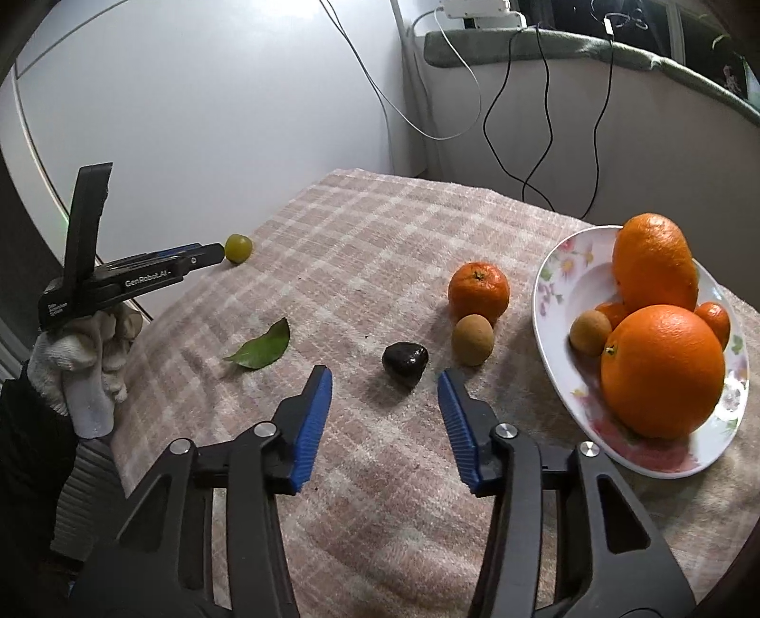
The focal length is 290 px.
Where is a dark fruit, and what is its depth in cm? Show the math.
Position in the image: (404, 359)
Edge pixels: (384, 351), (423, 371)
Size in the image = √((423 − 384)² + (371 − 351)²) = 44 px
True size ≈ 2.4 cm
Depth = focal length × true size ÷ size in the image = 290 × 2.4 ÷ 44 = 15.8 cm
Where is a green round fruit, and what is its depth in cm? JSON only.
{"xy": [238, 247], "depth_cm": 29.4}
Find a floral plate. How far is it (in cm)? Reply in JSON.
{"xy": [574, 280], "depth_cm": 16.1}
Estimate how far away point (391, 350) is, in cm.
16.3
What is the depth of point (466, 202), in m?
0.278
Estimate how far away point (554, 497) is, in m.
0.102
